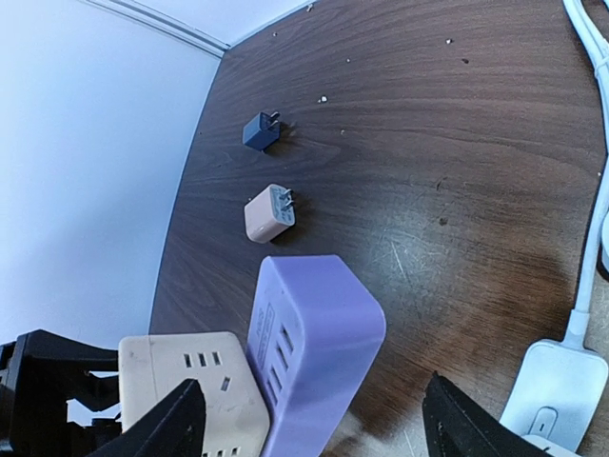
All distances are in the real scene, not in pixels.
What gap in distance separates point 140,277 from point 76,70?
436 mm

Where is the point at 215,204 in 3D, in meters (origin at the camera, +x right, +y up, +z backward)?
(-0.130, 0.031, -0.438)

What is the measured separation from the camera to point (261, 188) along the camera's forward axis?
360 millimetres

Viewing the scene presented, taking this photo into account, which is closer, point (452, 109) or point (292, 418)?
point (292, 418)

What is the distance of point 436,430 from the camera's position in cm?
7.8

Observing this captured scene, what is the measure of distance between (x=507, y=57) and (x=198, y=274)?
0.438 metres

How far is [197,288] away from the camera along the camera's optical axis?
0.432 m

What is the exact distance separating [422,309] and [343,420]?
0.107 m

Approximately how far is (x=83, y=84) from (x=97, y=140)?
4.61 inches

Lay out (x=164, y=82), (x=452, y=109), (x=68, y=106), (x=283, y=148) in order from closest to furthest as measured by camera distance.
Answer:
1. (x=452, y=109)
2. (x=283, y=148)
3. (x=68, y=106)
4. (x=164, y=82)

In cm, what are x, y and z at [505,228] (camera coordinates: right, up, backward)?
(11.4, -0.2, -16.4)

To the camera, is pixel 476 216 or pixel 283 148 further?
pixel 283 148

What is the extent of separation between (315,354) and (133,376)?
0.074 m

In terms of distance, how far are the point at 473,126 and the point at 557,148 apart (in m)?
0.060

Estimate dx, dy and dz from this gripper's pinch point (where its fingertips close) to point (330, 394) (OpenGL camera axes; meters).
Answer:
(0.006, -0.007, -0.016)

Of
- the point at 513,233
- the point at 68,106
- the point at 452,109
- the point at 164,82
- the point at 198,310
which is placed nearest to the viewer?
the point at 513,233

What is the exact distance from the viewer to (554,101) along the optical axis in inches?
5.85

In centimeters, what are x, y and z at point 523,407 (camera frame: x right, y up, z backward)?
(10.1, -8.5, -11.2)

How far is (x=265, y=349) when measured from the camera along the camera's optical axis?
4.78 inches

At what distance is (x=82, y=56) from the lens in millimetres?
455

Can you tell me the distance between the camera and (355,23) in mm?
300

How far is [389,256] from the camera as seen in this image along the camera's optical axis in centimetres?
22.1

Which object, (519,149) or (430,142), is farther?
(430,142)

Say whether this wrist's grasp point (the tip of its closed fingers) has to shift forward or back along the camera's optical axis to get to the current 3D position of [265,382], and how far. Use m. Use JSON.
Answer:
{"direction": "forward", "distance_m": 0.028}

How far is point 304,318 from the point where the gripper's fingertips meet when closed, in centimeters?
2.7

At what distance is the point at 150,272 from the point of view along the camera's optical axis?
61.2 cm

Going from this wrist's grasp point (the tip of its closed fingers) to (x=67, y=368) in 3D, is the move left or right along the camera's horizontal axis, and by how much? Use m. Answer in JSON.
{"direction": "left", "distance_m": 0.130}
